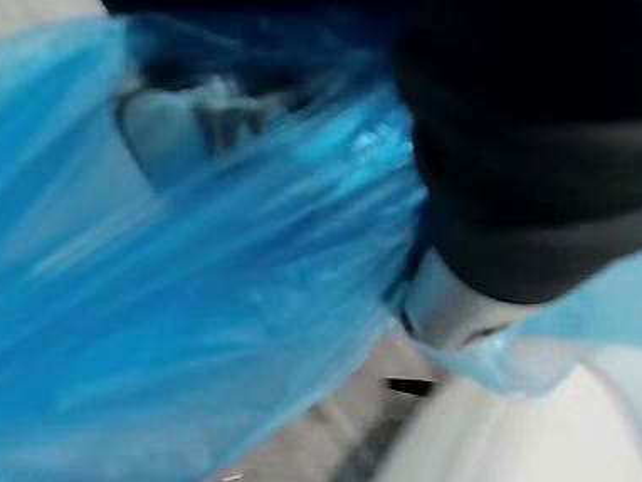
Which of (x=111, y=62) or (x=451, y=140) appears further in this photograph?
(x=111, y=62)

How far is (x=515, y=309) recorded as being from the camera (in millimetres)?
78

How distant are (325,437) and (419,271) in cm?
79.4

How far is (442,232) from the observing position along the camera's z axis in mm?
76

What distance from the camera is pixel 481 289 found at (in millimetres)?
77

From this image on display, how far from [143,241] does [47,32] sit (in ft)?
0.171

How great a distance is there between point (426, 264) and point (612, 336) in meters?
0.085

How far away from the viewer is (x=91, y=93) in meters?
0.104

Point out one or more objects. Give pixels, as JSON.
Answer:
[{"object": "blue bag", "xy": [76, 314]}]

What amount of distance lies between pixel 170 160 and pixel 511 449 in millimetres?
571

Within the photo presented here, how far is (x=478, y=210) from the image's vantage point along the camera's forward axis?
0.210ft

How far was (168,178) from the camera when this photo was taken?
10.3 centimetres

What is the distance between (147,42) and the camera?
94 millimetres

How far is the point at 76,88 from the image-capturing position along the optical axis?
0.104m

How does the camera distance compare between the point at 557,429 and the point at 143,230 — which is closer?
the point at 143,230

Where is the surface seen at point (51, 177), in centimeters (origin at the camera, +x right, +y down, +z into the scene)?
(-5.6, -1.3, 10.9)

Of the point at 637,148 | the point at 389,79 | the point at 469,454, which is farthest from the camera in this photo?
the point at 469,454

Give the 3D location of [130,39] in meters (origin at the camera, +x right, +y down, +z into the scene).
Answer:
(-0.033, -0.035, 0.095)
